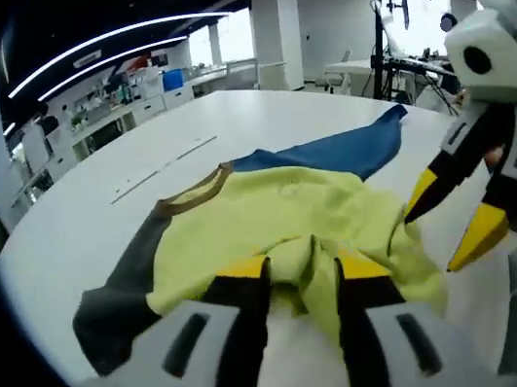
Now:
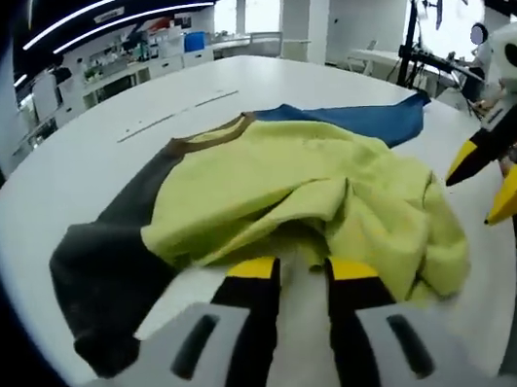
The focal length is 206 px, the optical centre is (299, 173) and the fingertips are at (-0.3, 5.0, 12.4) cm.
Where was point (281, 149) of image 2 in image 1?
[258, 200]
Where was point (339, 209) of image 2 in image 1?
[306, 269]
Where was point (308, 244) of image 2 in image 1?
[286, 296]
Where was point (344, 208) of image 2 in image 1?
[312, 266]
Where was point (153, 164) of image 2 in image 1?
[145, 229]
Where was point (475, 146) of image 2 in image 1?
[435, 176]
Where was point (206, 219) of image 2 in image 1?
[199, 284]
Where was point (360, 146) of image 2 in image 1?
[332, 188]
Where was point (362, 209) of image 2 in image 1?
[329, 265]
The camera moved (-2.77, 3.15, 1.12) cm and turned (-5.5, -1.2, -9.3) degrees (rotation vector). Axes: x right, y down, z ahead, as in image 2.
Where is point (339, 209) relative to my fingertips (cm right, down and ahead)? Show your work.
Same point in image 1: (306, 269)
Lens distortion: small
With the camera's turn undone = (306, 269) rotated by (5.5, 1.2, 9.3) degrees = (297, 246)
Disparity in x = 297 - 339 = -42 px
Pixels from centre = 297 - 299 = -2 px
Depth = (focal length · move right - pixels from centre · move ahead) / disparity = (206 · (-2.77) - (-2) · 1.12) / (-42) = (-570.62 - (-2.24)) / (-42) = -568.38 / (-42) = 13.5 cm
Right of the camera = (x - centre x) · depth / focal length = (339 - 299) · 13.5 / 206 = 2.6 cm
Down from the camera = (y - centre y) · depth / focal length = (209 - 173) · 13.5 / 206 = 2.4 cm
From the fingertips = (right, down, depth) - fingertips = (2.6, 2.4, 13.5) - (-0.3, 5.0, 12.4) = (2.9, -2.6, 1.1) cm
Between the fingers? no
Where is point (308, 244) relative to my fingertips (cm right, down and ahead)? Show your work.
Same point in image 1: (286, 296)
Lens distortion: too large to triangulate
Depth by eye ≈ 14.4 cm
Right of the camera ≈ 0.6 cm
Down from the camera ≈ 5.2 cm
From the fingertips = (right, down, depth) - fingertips = (0.6, 5.2, 14.4) - (-0.3, 5.0, 12.4) = (0.9, 0.2, 2.0) cm
Between the fingers? no
